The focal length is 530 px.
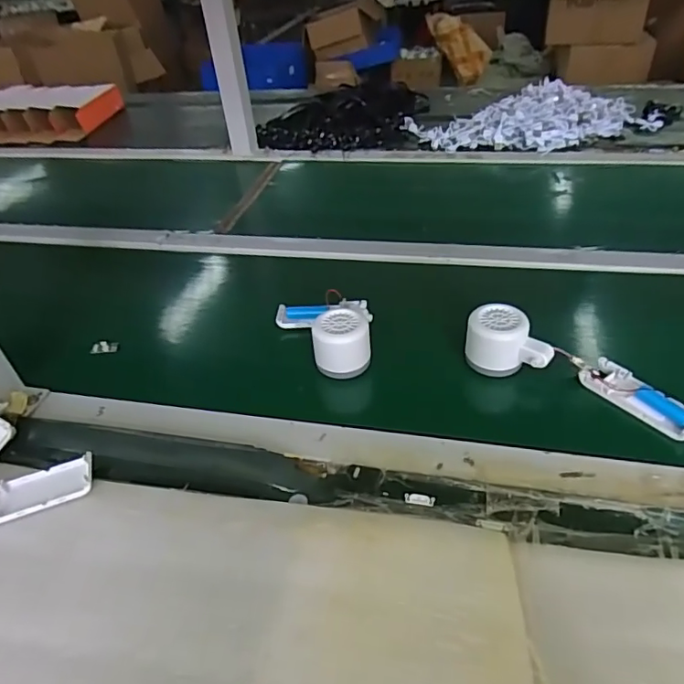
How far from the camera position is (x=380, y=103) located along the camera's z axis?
115.5 cm

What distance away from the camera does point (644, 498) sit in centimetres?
40.9

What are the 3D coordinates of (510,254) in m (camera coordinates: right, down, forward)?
(0.227, -0.118, 0.712)

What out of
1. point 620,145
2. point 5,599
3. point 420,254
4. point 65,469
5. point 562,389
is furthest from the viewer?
point 620,145

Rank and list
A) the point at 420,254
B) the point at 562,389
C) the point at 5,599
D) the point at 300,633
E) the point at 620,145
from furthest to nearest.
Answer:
the point at 620,145, the point at 420,254, the point at 562,389, the point at 5,599, the point at 300,633

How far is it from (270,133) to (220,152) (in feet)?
0.36

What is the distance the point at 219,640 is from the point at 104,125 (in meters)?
1.33

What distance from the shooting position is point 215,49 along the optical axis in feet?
3.03

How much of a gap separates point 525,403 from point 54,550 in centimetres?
44.2

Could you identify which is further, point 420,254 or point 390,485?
point 420,254

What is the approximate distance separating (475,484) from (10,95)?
145.9 cm

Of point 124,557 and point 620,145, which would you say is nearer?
point 124,557

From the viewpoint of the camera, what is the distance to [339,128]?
1.08 meters

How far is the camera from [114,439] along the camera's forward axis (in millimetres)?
491

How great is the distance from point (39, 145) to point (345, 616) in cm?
131.1

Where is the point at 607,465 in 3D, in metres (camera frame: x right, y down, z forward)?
(0.219, 0.102, 0.437)

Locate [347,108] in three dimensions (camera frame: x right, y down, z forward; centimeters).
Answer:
(1.1, -50.6, 114.4)

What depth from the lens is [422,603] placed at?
1.158 ft

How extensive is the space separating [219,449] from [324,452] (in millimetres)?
95

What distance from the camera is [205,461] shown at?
1.560ft

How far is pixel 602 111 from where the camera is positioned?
100.3 cm

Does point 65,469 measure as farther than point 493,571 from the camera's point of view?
Yes

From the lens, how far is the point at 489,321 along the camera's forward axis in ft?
1.70
